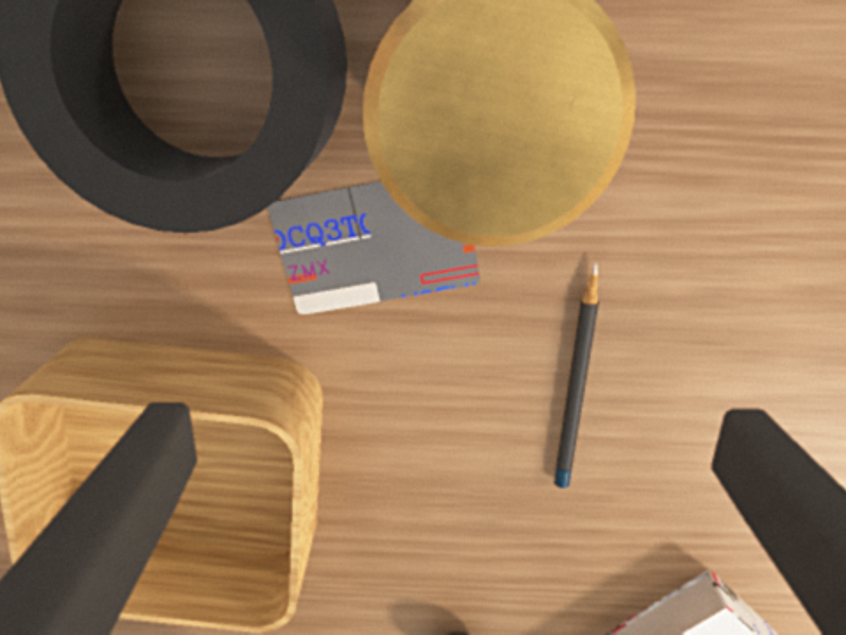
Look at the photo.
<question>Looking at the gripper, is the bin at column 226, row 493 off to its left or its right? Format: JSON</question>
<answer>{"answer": "left"}</answer>
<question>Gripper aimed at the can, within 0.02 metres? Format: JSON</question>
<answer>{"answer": false}</answer>
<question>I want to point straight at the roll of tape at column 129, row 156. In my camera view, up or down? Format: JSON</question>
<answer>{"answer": "up"}</answer>
